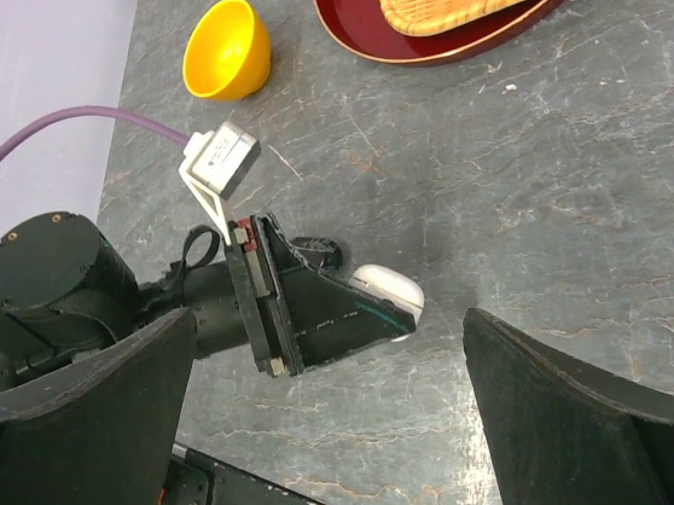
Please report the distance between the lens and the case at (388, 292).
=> about 12.3 inches
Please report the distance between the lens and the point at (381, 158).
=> about 16.7 inches
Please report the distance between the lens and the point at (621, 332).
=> about 11.7 inches
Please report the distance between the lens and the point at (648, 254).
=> about 11.6 inches
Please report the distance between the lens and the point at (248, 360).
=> about 18.8 inches
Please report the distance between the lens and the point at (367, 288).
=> about 12.3 inches
